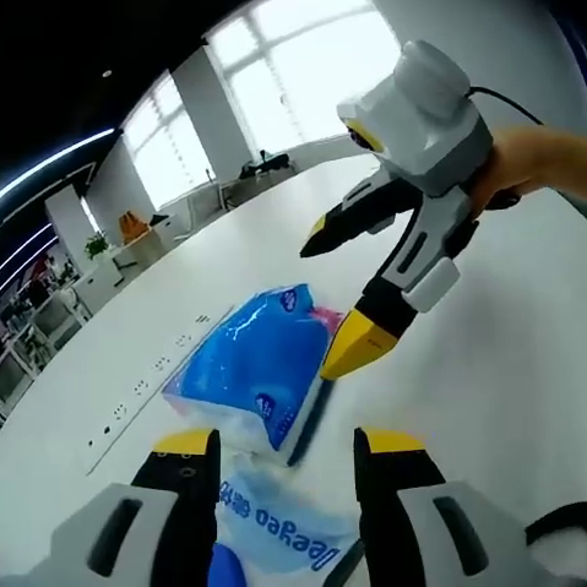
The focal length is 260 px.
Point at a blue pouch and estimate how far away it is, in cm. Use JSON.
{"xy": [250, 384], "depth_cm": 15.2}
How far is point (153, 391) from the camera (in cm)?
25.8
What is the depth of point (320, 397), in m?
0.19
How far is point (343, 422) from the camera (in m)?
0.16
